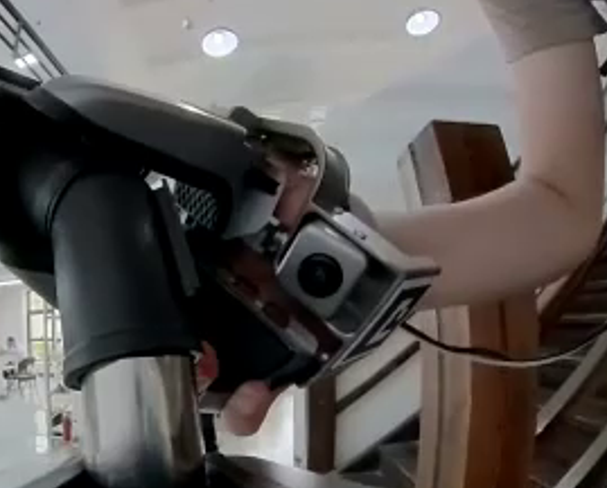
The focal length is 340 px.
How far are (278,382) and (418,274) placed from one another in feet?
0.24

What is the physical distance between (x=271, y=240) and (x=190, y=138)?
6.2cm

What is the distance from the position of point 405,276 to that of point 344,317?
0.091ft

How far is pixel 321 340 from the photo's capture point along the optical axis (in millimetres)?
144

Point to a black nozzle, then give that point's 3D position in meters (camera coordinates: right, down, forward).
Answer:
(80, 172), at (-0.063, -0.024, 0.086)

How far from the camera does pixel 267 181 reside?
149 mm

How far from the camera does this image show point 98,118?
8.4 cm

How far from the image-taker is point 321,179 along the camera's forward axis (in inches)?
6.15

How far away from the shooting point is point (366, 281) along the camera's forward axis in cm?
13.6

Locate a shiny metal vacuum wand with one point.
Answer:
[147,452]

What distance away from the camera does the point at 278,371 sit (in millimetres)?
141

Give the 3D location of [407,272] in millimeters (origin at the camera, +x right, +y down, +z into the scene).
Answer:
(38, 10, 135)

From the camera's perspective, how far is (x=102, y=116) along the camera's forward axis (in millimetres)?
85

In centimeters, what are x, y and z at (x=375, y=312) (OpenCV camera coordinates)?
(2.8, 2.5, 13.7)

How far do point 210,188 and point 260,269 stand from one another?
0.04 meters

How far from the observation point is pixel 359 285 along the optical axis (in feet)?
0.45
